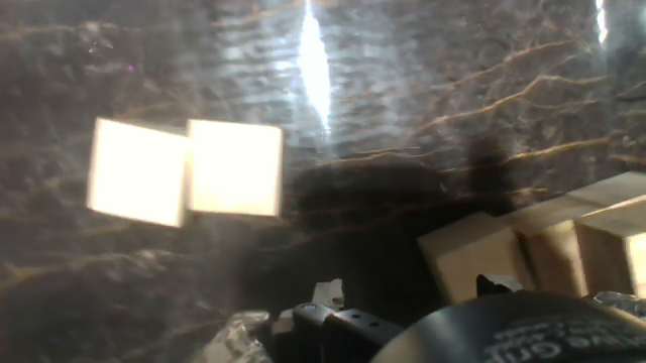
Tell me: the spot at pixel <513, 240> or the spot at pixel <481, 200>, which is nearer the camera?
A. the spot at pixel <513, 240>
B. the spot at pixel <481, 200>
A. the spot at pixel <513, 240>
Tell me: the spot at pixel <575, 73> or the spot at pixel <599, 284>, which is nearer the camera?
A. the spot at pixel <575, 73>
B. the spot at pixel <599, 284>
B. the spot at pixel <599, 284>
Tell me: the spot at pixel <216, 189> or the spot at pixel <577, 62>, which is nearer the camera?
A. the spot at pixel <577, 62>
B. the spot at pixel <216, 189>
B. the spot at pixel <216, 189>
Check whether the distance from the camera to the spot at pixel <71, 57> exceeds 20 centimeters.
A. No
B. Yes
B. Yes
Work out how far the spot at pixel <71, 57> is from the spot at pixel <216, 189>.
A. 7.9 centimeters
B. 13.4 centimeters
B. 13.4 centimeters
